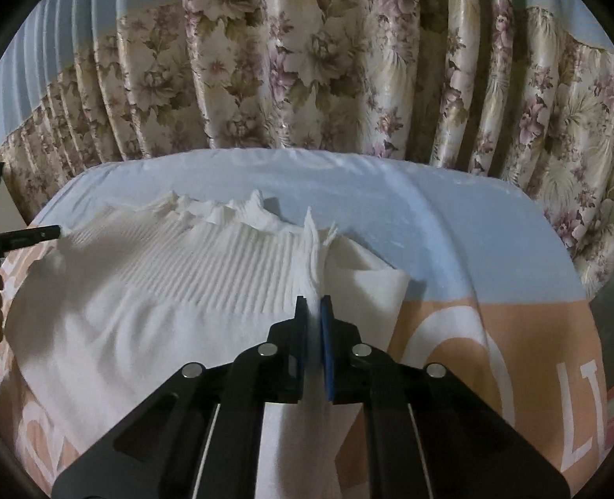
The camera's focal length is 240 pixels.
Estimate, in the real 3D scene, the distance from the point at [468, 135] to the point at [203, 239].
About 51.8 centimetres
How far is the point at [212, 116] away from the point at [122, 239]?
About 43.6 centimetres
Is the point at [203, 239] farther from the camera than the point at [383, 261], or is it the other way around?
The point at [203, 239]
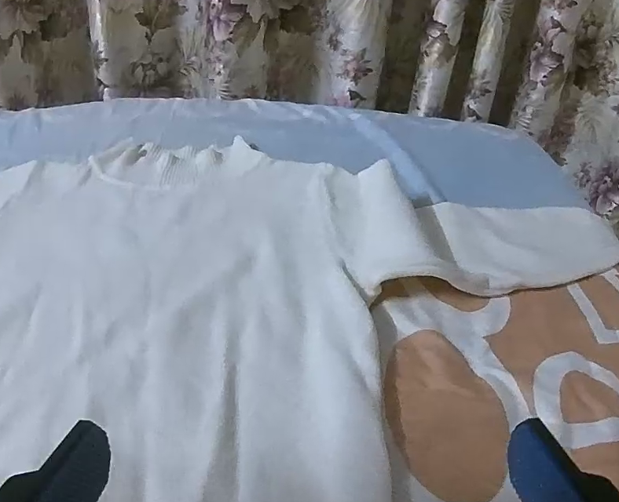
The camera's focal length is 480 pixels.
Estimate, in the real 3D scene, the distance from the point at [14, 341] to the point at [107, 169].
About 23.9 centimetres
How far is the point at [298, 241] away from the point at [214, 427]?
About 18.4 centimetres
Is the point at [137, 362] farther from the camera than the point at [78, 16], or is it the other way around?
The point at [78, 16]
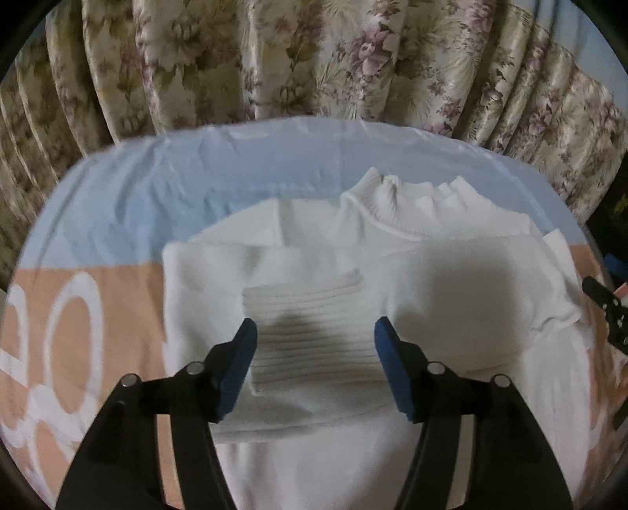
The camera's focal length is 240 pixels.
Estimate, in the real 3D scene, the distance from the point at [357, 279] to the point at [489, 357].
About 12.5 centimetres
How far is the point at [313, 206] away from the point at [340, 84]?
About 41.1 centimetres
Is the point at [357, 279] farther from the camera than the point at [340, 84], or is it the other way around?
The point at [340, 84]
